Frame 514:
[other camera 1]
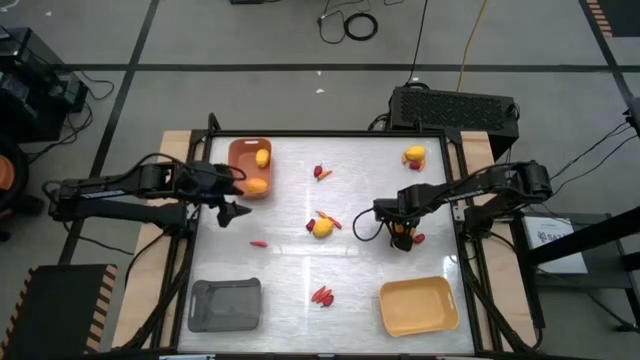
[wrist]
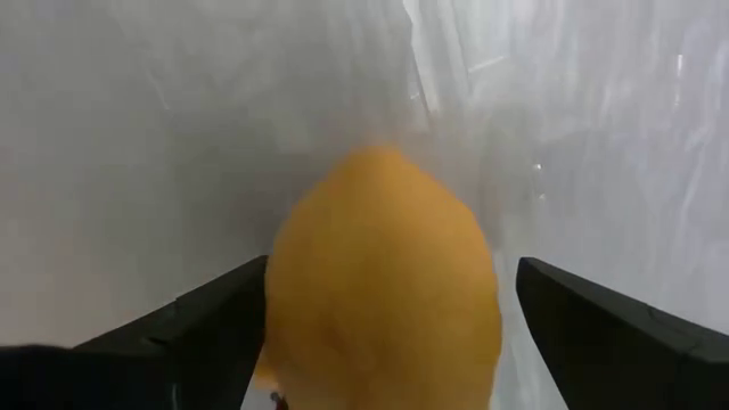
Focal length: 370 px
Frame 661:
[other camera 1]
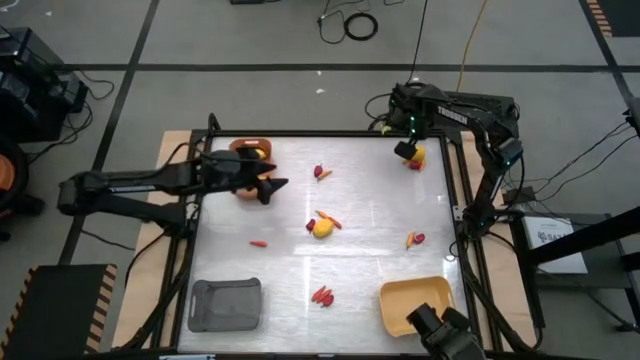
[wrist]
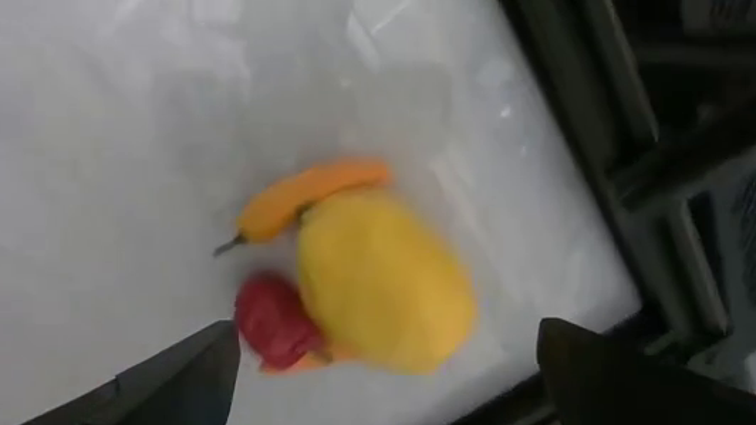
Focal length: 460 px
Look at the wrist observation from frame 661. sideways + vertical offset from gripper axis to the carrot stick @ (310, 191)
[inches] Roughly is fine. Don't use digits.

one inch left, one inch up

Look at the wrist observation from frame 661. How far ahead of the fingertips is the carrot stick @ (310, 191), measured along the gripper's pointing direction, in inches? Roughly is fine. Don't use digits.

two inches

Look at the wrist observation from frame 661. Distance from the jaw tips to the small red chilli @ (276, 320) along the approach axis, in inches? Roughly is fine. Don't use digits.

two inches

